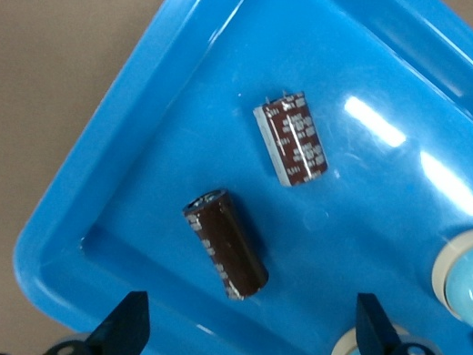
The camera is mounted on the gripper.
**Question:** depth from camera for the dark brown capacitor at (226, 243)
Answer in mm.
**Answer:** Roughly 196 millimetres

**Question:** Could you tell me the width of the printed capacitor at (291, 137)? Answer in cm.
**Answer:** Roughly 2.9 centimetres

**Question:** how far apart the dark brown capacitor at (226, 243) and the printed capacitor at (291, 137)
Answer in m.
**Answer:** Roughly 0.069 metres

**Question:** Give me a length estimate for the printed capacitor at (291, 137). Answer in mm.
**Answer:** Roughly 47 millimetres

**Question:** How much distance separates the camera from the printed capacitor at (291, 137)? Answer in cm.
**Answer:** Roughly 18.6 centimetres

